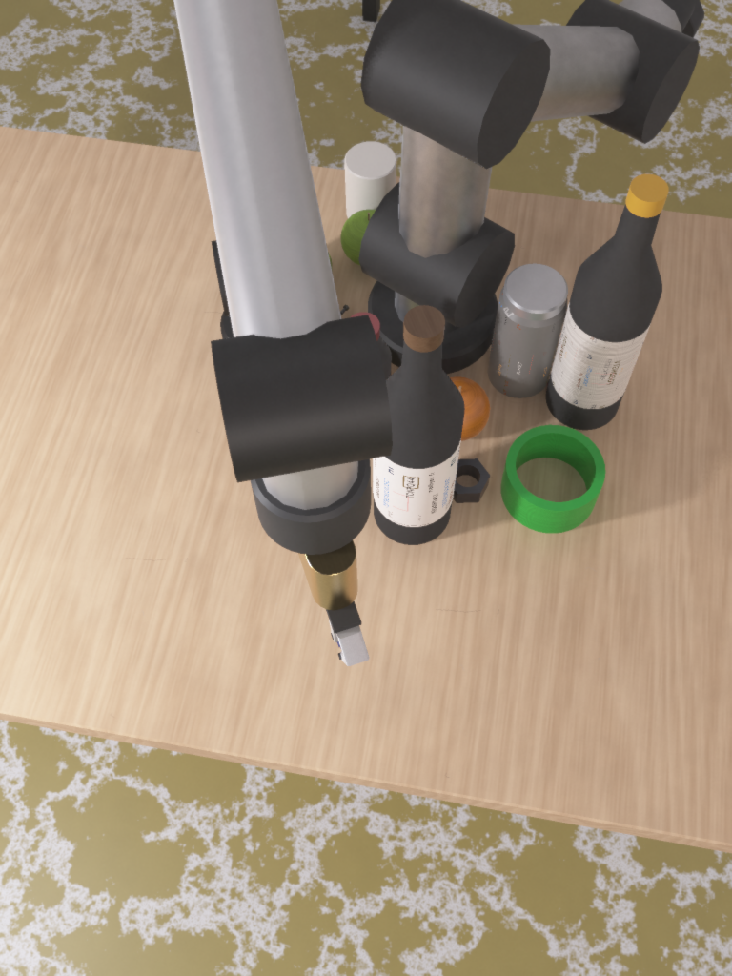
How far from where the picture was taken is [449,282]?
96.6 centimetres

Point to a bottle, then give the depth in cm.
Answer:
[419,437], 82.6 cm

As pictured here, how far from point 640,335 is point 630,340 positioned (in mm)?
11

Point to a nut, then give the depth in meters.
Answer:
(475, 472), 1.020 meters

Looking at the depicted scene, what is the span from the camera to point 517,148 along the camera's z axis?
2.089m

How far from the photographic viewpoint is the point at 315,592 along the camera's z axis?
0.646 metres

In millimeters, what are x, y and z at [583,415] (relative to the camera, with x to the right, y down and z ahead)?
(218, -73, 1031)

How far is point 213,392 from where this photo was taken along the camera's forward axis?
1.082 metres

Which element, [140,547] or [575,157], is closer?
[140,547]

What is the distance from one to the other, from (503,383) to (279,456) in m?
0.585

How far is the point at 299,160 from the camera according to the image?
54.2 cm

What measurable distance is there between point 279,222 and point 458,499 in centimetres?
52.7

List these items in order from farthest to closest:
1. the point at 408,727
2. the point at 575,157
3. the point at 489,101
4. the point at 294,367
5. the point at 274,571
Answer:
the point at 575,157
the point at 274,571
the point at 408,727
the point at 489,101
the point at 294,367

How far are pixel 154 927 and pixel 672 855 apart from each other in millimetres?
721

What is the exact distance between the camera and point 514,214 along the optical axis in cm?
119.5

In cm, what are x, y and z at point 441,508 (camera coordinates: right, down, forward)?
(7.0, 1.9, 94.7)

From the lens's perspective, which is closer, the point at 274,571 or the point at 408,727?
the point at 408,727

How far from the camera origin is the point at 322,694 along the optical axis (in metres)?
0.926

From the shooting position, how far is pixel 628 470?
3.387ft
